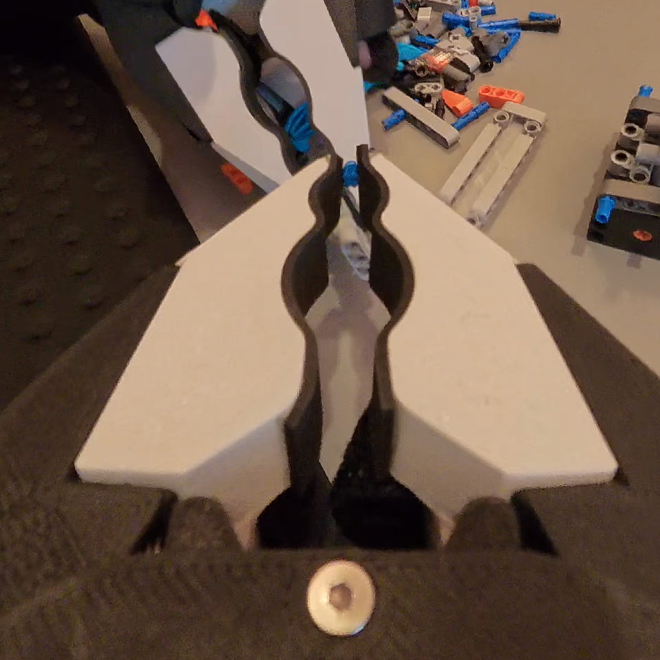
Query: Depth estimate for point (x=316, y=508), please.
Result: 196 millimeters
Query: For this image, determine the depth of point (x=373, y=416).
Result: 84 millimeters
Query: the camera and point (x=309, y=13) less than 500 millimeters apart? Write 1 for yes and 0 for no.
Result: 1
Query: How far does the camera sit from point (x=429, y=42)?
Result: 301 millimeters
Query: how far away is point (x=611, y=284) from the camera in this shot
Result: 220 millimeters
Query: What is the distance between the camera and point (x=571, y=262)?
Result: 228 millimeters
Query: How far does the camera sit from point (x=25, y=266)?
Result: 266 millimeters
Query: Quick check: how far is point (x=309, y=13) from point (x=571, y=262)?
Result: 145 millimeters
